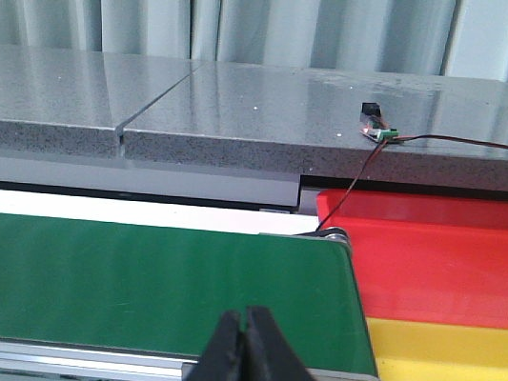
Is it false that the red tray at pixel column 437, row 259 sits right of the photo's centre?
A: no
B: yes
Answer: A
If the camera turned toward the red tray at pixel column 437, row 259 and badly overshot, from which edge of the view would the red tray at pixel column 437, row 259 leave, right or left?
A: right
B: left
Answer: B
